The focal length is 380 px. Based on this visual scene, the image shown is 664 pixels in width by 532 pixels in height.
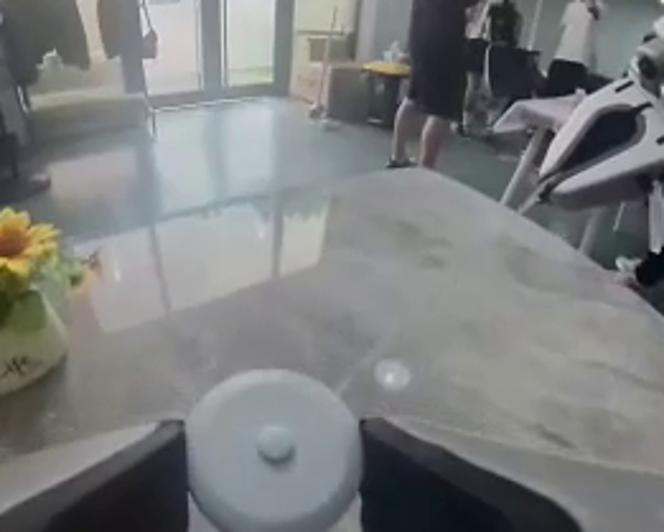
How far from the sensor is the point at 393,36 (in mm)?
4177

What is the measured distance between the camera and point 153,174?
90.89 inches

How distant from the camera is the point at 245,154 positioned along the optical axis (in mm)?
2728

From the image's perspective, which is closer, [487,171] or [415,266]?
[415,266]

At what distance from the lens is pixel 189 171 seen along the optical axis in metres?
2.406

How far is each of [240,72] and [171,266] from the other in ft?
12.576

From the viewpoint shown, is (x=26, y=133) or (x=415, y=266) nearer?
(x=415, y=266)

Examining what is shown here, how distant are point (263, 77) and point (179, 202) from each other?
8.052 feet

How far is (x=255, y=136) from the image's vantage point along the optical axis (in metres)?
3.021

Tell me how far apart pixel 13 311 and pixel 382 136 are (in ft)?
11.097

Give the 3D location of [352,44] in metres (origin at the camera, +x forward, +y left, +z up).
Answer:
(4.259, -0.309, 2.682)

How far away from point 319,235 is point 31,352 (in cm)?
42.1

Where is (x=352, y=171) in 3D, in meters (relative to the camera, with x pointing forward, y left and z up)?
(2.695, -0.153, 0.671)

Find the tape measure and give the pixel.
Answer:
(273, 456)

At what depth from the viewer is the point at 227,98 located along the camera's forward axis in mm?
3722

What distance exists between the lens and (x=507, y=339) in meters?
0.469

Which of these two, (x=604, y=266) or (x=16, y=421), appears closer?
(x=16, y=421)

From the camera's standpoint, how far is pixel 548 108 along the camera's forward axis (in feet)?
5.263
